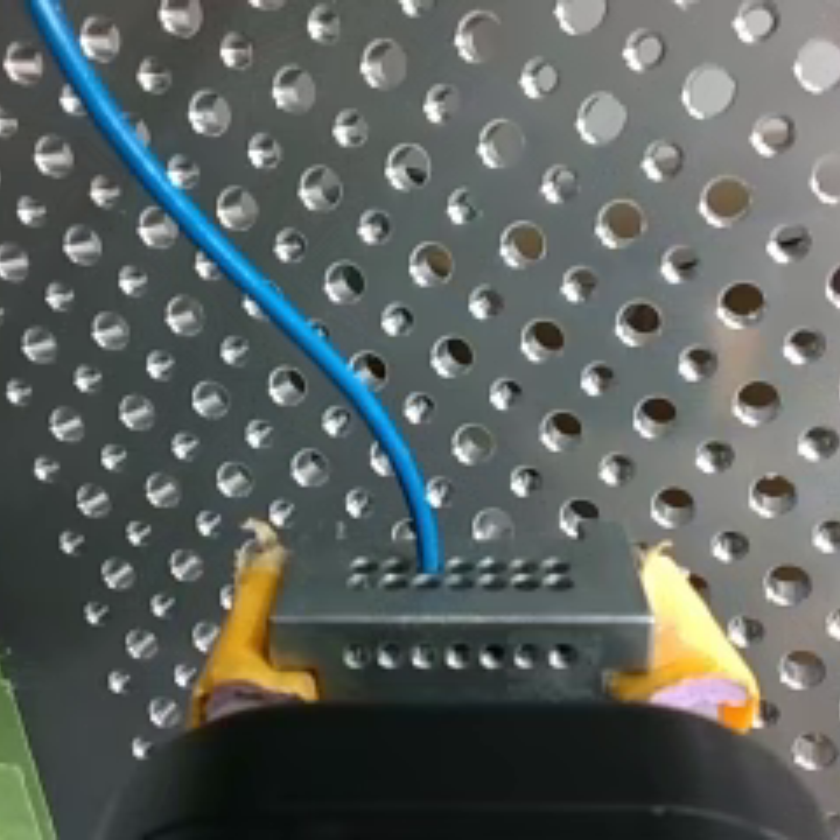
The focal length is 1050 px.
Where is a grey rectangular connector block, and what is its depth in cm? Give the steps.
Location: (512, 628)
Edge pixels: (270, 623), (648, 610)
Size in the image = sqrt((648 - 270)**2 + (623 - 610)**2) = 378 px
Physical size ~ 4.0 cm
Distance from the camera = focal length * physical size / size in the image = 1050 * 4.0 / 378 = 11.1 cm
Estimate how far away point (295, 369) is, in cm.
23.7
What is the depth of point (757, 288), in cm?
20.6
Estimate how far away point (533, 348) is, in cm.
22.3
